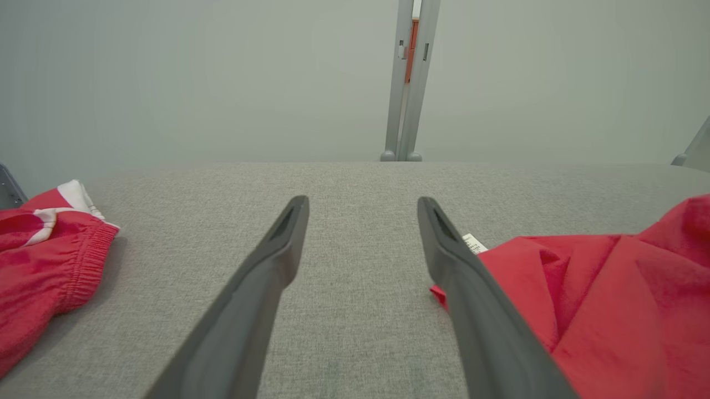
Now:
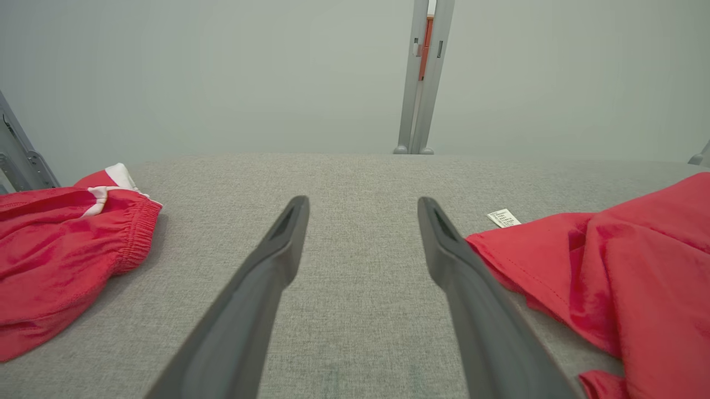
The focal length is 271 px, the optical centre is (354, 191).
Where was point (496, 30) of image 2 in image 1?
[482, 32]
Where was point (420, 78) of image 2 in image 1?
[406, 81]
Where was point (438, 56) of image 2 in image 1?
[424, 59]
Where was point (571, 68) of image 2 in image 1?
[557, 71]
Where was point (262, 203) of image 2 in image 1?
[234, 222]
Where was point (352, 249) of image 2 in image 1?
[333, 274]
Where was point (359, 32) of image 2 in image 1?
[342, 34]
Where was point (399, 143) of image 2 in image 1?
[386, 147]
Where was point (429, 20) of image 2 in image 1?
[414, 22]
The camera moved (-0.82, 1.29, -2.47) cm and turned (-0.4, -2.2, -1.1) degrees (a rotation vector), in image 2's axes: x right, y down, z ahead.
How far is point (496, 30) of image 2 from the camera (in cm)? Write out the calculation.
Match in image 1: (482, 32)
Lens distortion: small
Corrected for the turn = (482, 32) rotated by (0.4, 2.2, 1.1) degrees = (499, 29)
Shift in x = 499 − 496 = 3 px, too small to triangulate
Estimated depth ≈ 58.2 cm
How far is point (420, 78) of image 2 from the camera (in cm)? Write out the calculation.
Match in image 1: (406, 81)
Lens distortion: small
Corrected for the turn = (406, 81) rotated by (0.4, 2.2, 1.1) degrees = (419, 79)
Shift in x = 419 − 420 = -1 px, too small to triangulate
Estimated depth ≈ 64.7 cm
